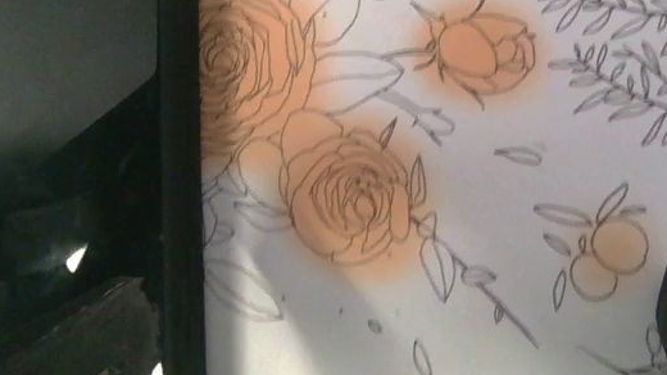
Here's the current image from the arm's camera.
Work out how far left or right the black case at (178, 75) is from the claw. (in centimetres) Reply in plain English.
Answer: With respect to the gripper tips, the lateral displacement of the black case at (178, 75) is 5.0 centimetres left.
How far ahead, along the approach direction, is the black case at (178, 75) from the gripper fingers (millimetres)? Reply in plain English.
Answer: Along the gripper's pointing direction, the black case at (178, 75) lies ahead of the fingertips by 33 millimetres.
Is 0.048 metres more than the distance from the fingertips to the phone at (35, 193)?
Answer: no
